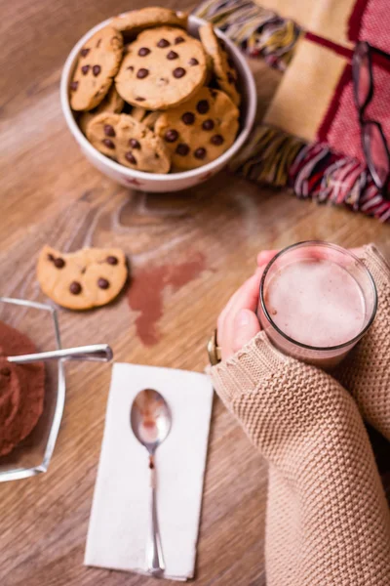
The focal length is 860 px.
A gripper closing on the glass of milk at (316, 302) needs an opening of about 8.2 centimeters.
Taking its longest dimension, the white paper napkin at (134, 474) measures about 15.7 centimeters.
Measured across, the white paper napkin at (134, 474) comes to 8.1 centimeters.
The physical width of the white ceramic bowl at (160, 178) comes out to 14.3 centimeters.
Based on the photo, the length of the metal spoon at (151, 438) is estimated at 14.7 centimeters.
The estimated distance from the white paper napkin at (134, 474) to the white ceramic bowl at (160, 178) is 22.9 centimeters.
